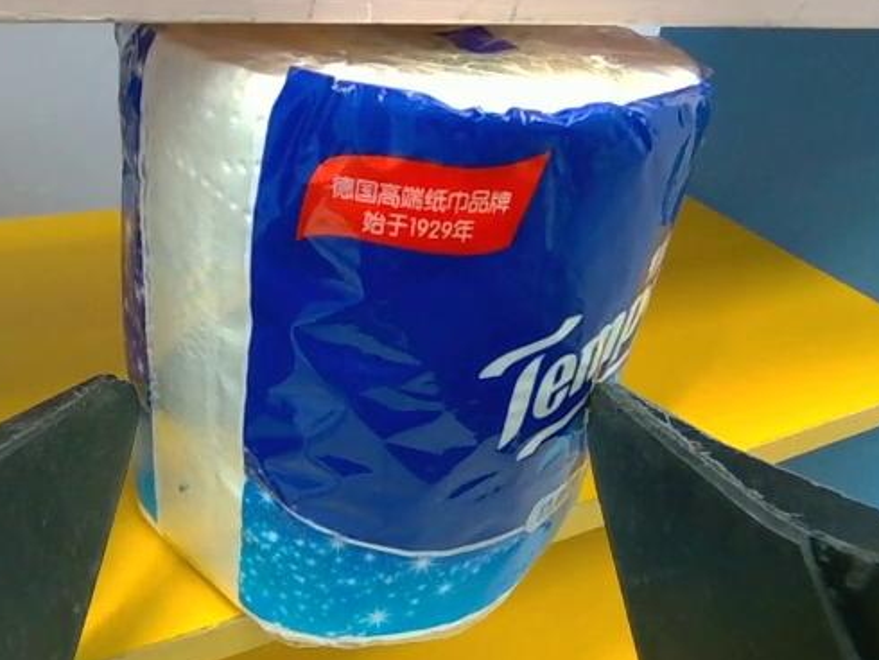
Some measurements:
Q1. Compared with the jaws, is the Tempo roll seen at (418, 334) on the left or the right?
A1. Right

